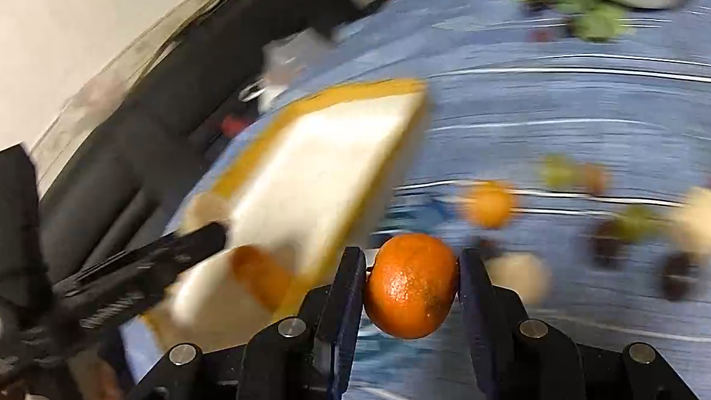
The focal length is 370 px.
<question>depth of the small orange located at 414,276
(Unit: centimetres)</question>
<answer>I'd estimate 10.6 cm.</answer>
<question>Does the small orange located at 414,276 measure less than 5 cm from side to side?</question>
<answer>Yep</answer>
